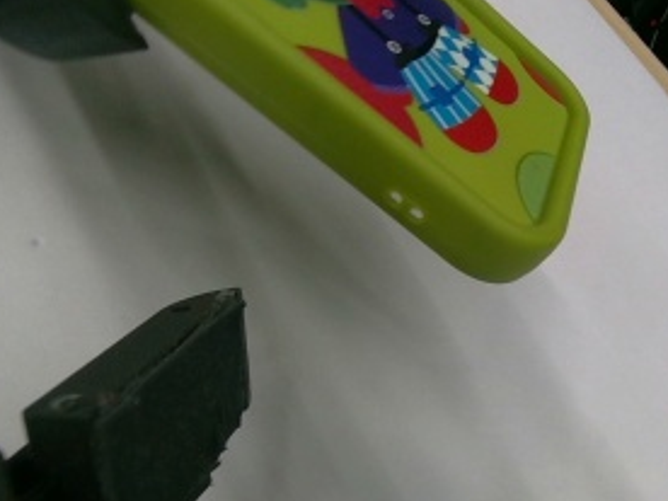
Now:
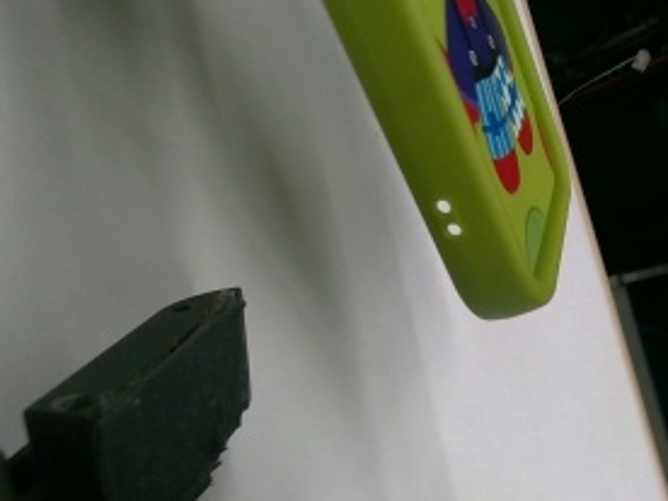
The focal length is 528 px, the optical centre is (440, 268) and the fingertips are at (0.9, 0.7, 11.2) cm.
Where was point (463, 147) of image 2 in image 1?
[382, 140]
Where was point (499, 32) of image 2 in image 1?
[438, 3]
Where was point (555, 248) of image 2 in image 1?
[566, 183]
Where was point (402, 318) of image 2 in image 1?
[492, 293]
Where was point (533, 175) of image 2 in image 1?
[524, 121]
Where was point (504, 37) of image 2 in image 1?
[448, 4]
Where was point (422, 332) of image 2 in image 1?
[519, 302]
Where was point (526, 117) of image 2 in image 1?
[501, 68]
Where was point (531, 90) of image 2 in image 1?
[504, 38]
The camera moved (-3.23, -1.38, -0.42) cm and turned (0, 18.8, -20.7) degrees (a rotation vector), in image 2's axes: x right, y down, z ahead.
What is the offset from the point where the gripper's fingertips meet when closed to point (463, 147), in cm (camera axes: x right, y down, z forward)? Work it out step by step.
In image 1: (382, 140)
Lens distortion: small
With the camera's turn undone = (382, 140) rotated by (0, -18.8, 20.7) degrees = (253, 84)
Disparity in x = 253 − 463 = -210 px
Pixels from centre = 253 − 440 = -187 px
Depth = (focal length × move right − pixels from centre × move ahead) / disparity = (528 × (-3.23) − (-187) × (-0.42)) / (-210) = (-1705.44 − 78.54) / (-210) = -1783.98 / (-210) = 8.5 cm
Right of the camera = (x − centre x) × depth / focal length = (463 − 440) × 8.5 / 528 = 0.4 cm
Down from the camera = (y − centre y) × depth / focal length = (147 − 268) × 8.5 / 528 = -1.9 cm
From the fingertips = (right, down, depth) − fingertips = (0.4, -1.9, 8.5) − (0.9, 0.7, 11.2) = (-0.5, -2.6, -2.7) cm
Between the fingers? no
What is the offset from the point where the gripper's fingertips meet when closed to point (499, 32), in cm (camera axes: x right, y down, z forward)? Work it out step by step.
In image 1: (438, 3)
Lens distortion: small
With the camera's turn undone = (438, 3) rotated by (0, -18.8, 20.7) degrees = (362, -19)
Disparity in x = 362 − 499 = -137 px
Pixels from centre = 362 − 440 = -78 px
Depth = (focal length × move right − pixels from centre × move ahead) / disparity = (528 × (-3.23) − (-78) × (-0.42)) / (-137) = (-1705.44 − 32.76) / (-137) = -1738.2 / (-137) = 12.7 cm
Right of the camera = (x − centre x) × depth / focal length = (499 − 440) × 12.7 / 528 = 1.4 cm
Down from the camera = (y − centre y) × depth / focal length = (32 − 268) × 12.7 / 528 = -5.7 cm
From the fingertips = (right, down, depth) − fingertips = (1.4, -5.7, 12.7) − (0.9, 0.7, 11.2) = (0.5, -6.4, 1.5) cm
Between the fingers? no
